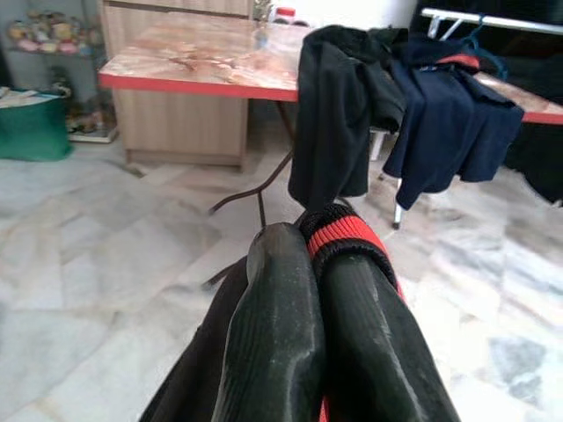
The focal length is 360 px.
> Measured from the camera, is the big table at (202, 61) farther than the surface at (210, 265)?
No
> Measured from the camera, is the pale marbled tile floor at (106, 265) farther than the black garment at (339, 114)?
Yes
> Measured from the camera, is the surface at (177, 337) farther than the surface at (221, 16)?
No
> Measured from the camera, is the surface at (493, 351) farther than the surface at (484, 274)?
No
